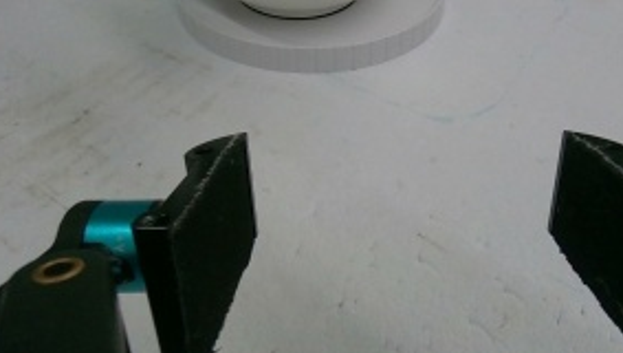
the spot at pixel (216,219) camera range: 93 mm
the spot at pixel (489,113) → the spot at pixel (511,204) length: 58 mm
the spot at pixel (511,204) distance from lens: 194 mm
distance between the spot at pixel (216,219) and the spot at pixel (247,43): 184 mm
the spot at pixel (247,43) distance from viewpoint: 260 mm
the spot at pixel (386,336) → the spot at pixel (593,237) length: 86 mm
